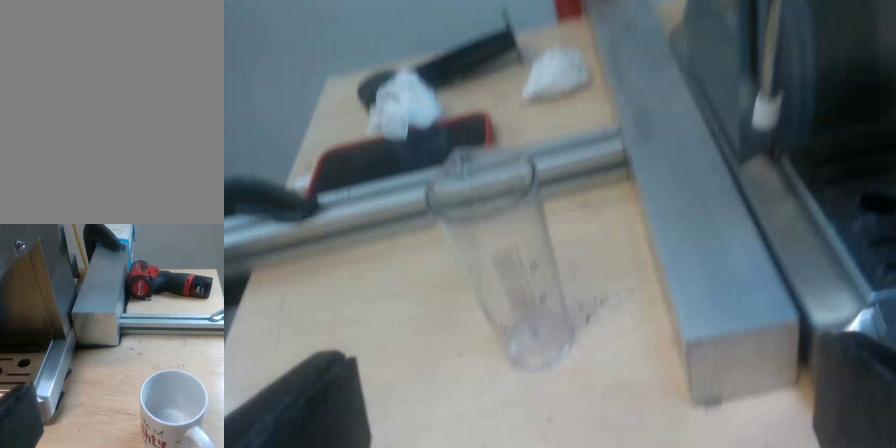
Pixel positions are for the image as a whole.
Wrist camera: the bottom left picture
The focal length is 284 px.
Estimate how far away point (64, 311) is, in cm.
48.6
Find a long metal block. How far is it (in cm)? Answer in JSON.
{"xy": [98, 303], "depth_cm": 52.4}
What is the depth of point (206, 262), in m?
1.299
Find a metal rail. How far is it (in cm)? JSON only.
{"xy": [180, 322], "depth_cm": 56.1}
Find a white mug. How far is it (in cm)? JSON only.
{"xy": [174, 404], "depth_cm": 42.8}
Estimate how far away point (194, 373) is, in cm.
49.8
